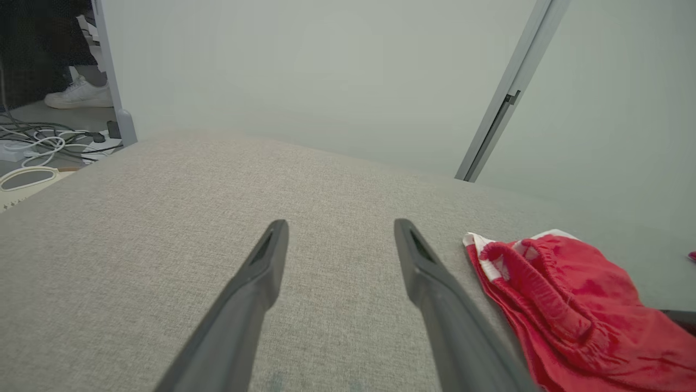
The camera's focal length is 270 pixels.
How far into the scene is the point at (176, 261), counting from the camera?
20.8 cm.
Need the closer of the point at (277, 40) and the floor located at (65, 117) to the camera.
The point at (277, 40).
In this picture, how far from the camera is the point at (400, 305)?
21.0 cm.
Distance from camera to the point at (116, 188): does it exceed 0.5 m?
No.
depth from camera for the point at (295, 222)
26.6 cm.
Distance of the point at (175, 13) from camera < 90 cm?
Yes.
